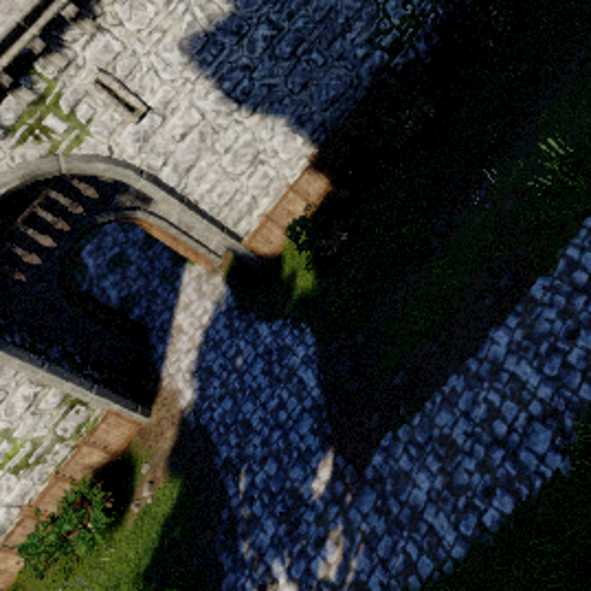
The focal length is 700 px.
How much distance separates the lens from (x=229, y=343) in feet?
64.9

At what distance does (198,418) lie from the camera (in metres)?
19.0

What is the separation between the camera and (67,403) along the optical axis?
64.8 feet

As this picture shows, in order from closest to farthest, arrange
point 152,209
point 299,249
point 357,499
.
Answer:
point 357,499
point 299,249
point 152,209

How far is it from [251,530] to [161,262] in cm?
1178

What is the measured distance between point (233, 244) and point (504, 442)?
33.6 feet

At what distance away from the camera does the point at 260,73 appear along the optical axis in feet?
60.0

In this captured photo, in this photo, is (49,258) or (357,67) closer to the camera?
(357,67)

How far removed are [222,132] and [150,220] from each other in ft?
12.8

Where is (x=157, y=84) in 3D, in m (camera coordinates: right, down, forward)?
(-3.21, -5.12, 17.42)

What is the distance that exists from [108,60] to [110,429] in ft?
30.8

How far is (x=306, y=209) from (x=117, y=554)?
8959 millimetres

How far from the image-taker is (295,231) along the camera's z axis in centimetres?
1856

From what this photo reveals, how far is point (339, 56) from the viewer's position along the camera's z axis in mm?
18897

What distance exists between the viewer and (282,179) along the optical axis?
1963 cm

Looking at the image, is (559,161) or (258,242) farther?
(258,242)

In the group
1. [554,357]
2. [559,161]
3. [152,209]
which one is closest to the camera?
[554,357]

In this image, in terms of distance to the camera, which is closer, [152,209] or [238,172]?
[238,172]

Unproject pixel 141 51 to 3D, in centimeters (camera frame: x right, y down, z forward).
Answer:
(-351, -578, 1699)

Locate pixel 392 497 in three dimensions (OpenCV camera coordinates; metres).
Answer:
(1.81, 3.53, 13.14)

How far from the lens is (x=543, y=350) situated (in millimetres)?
11319

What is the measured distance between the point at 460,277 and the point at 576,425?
4.30 meters

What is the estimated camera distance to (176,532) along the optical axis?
17329mm
